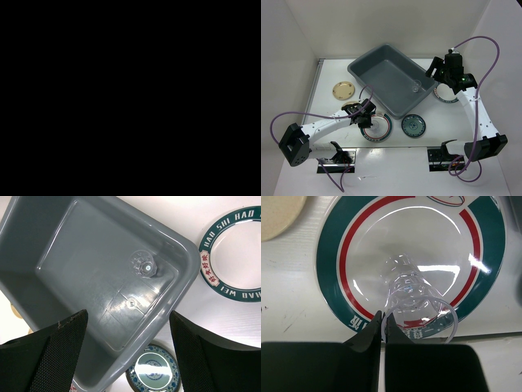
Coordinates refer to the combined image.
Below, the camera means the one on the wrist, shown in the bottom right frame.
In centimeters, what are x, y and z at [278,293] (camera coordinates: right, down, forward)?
(-12.8, -0.2, 17.9)

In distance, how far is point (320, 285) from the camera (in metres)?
0.158

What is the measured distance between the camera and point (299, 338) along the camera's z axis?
22.0 centimetres

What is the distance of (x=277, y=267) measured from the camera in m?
0.164

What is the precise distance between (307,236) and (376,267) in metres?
0.073

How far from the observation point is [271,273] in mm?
166

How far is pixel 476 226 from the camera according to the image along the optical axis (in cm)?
16.1

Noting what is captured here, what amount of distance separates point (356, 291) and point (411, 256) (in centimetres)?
7.5

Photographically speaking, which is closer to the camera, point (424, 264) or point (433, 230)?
point (433, 230)

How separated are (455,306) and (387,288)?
9.6 centimetres

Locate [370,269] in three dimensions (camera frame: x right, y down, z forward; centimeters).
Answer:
(-2.3, -2.9, 17.7)

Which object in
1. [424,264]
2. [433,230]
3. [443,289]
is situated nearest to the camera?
[433,230]

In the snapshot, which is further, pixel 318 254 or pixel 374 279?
pixel 374 279

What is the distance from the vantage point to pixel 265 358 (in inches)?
1.26

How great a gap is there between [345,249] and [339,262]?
0.62 inches

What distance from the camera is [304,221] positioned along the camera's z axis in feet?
0.476

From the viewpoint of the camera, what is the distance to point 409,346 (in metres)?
0.033
